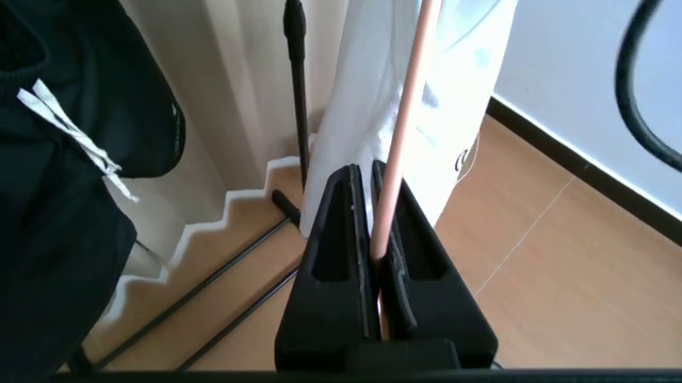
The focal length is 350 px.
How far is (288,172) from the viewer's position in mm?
1293

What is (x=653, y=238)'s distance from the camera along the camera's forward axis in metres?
1.162

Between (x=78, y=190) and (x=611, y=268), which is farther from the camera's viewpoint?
(x=611, y=268)

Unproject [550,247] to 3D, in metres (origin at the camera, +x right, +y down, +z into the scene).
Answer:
(0.722, 0.192, 1.152)

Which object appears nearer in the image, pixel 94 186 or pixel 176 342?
pixel 94 186

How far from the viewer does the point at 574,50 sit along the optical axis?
107.2 centimetres

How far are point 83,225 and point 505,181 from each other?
4.256 ft

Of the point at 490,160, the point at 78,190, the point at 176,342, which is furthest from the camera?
the point at 490,160

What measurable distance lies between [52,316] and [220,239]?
2.562 feet

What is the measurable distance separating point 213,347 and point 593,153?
1.417m

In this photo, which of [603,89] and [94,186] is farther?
[603,89]

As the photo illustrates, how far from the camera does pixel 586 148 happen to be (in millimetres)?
1216

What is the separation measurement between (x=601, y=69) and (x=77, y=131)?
131.7 cm

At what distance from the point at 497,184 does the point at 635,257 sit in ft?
1.610

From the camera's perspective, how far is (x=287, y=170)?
4.225 ft

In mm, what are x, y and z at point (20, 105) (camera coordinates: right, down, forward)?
(-255, -69, 275)

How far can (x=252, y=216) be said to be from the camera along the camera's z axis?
121.6 cm

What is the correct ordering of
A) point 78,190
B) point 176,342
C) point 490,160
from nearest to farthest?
1. point 78,190
2. point 176,342
3. point 490,160

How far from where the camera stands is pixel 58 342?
414 mm

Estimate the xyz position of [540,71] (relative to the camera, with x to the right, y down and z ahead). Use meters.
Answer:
(0.716, -0.419, 1.196)

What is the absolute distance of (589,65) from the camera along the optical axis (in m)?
1.060

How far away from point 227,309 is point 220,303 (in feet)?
0.101

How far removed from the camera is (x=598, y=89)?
1081 mm
